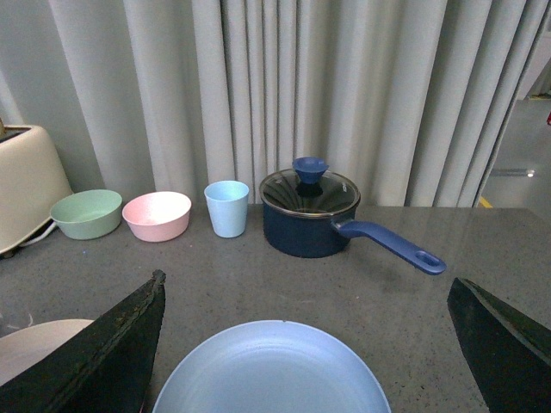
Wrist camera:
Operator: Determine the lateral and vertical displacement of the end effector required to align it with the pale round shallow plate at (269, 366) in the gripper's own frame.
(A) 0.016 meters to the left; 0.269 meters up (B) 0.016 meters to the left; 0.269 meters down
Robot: (B) 0.016 meters to the left; 0.269 meters down
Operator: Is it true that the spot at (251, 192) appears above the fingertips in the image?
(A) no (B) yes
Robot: (B) yes
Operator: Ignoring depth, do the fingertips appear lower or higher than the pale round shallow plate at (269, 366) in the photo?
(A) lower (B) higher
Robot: (B) higher
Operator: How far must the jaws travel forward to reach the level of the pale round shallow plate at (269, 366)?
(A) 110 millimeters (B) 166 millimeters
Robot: (B) 166 millimeters
